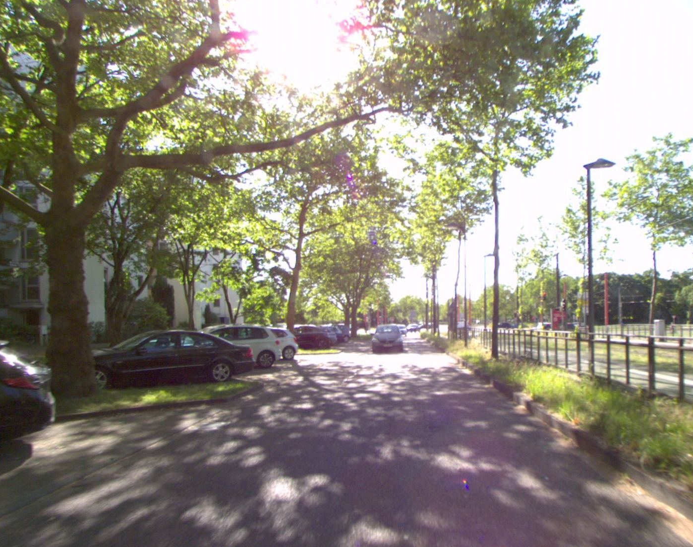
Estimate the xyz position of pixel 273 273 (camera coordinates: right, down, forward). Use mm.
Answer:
(-6492, 134, 44928)

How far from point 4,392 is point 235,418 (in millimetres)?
3674

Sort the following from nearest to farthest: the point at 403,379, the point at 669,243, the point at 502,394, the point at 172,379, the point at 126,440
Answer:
the point at 126,440 < the point at 502,394 < the point at 172,379 < the point at 403,379 < the point at 669,243

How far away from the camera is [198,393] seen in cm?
1087

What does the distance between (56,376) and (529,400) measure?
339 inches

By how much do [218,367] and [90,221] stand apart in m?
4.82

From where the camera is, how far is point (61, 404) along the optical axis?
28.4ft

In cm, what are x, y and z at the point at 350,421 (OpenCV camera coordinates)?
(12, 257, 767)

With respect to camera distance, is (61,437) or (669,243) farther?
(669,243)

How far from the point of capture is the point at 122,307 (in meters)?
27.1

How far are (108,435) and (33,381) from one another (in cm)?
165

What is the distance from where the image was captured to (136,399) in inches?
385

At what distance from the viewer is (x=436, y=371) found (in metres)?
14.7

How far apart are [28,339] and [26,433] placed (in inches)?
1152

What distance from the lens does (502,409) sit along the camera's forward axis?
7.92 m

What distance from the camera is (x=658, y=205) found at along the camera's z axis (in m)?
22.6

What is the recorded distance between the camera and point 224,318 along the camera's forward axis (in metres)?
74.8

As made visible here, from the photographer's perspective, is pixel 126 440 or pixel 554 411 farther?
pixel 126 440

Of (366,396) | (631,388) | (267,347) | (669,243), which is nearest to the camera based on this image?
(631,388)

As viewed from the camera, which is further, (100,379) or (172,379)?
(172,379)

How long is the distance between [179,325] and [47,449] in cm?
5003

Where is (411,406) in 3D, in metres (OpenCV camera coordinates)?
(1.38, 2.68, 8.85)

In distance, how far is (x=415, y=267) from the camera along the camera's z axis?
1996 inches
